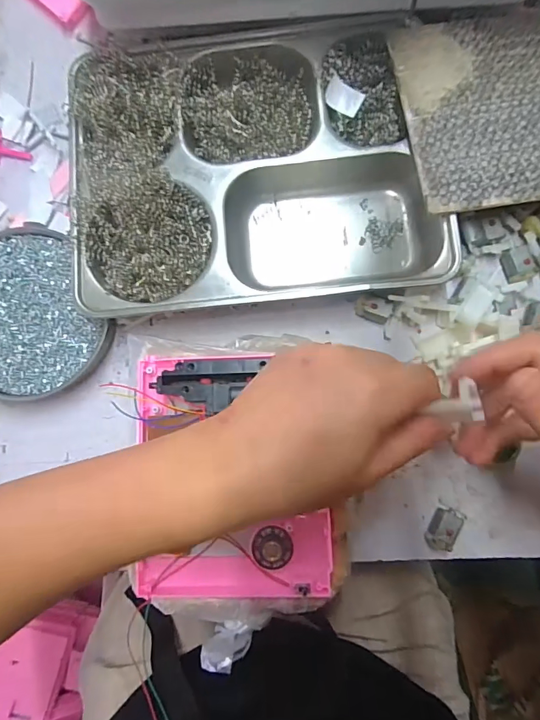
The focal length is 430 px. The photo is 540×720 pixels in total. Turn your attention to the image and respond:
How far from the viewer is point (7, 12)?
392mm

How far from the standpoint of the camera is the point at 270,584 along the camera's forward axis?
0.292m

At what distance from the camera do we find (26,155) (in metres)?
0.377

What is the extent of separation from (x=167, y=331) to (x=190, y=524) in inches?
7.83

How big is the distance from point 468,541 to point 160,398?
0.255m

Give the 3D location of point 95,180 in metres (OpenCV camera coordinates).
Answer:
(-0.132, -0.136, 0.325)

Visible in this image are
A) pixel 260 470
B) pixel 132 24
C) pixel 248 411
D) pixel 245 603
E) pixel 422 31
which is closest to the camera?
pixel 260 470

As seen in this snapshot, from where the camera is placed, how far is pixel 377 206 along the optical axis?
0.350m

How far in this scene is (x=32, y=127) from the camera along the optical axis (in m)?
0.377

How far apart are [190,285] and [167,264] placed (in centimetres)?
2.5

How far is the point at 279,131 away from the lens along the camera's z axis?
0.338 metres

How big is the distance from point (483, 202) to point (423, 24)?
15.0 centimetres

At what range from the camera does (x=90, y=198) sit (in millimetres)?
325

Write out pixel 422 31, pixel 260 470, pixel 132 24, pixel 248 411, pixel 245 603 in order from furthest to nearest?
pixel 132 24 > pixel 422 31 > pixel 245 603 > pixel 248 411 > pixel 260 470

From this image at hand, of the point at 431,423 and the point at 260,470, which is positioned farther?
the point at 431,423

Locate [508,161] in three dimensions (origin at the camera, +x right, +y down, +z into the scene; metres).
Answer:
(0.170, -0.141, 0.305)

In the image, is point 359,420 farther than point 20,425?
No

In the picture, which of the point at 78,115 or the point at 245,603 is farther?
the point at 78,115

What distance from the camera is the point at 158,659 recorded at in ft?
1.189

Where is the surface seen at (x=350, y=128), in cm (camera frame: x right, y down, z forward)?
(6.3, -18.1, 33.5)

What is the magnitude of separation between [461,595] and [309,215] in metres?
0.940

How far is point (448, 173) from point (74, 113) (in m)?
0.287

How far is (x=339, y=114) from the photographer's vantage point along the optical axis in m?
0.333
